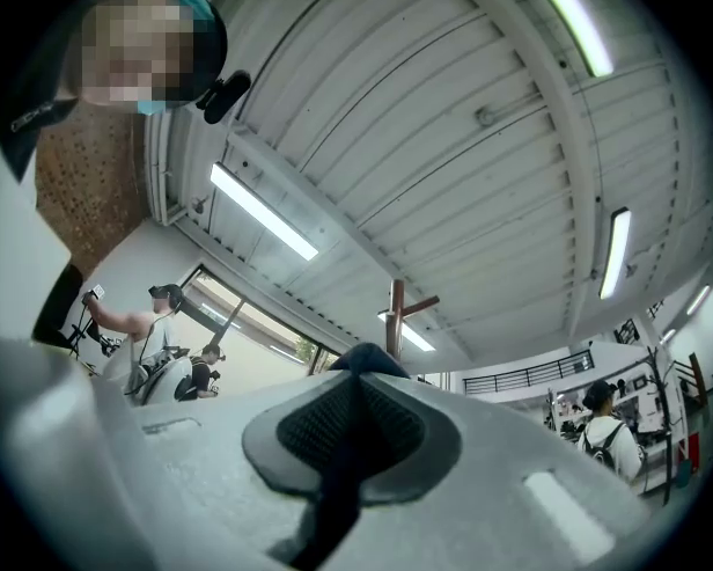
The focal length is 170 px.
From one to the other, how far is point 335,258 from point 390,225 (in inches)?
30.01

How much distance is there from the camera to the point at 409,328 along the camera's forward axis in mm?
2036

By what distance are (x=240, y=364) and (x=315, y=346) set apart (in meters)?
1.392

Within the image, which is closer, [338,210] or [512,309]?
[338,210]

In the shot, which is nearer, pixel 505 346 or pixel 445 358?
pixel 505 346

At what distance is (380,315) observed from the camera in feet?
6.439

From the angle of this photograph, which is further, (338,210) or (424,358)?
(424,358)

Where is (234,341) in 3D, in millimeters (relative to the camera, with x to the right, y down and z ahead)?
(-1922, 869, 2365)

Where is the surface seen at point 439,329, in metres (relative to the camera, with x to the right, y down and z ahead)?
(1.137, 0.607, 2.221)

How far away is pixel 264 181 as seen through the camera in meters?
1.408

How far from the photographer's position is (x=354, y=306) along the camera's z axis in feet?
8.564

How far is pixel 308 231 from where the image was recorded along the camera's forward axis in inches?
69.40

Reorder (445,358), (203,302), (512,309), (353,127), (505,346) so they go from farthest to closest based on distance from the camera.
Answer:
(445,358) → (505,346) → (203,302) → (512,309) → (353,127)

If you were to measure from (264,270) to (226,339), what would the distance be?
4.068 ft

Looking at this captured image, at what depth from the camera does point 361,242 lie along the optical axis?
1561 millimetres

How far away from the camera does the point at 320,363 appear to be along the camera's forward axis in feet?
10.460

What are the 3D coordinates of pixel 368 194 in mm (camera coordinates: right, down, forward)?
(98, -758, 1344)

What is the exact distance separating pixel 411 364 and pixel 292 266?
3376 millimetres

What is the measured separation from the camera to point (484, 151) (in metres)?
0.859

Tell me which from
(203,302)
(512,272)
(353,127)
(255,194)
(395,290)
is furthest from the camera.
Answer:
(203,302)

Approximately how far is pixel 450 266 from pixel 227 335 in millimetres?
3199

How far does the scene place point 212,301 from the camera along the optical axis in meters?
2.320

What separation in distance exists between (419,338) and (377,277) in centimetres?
100.5
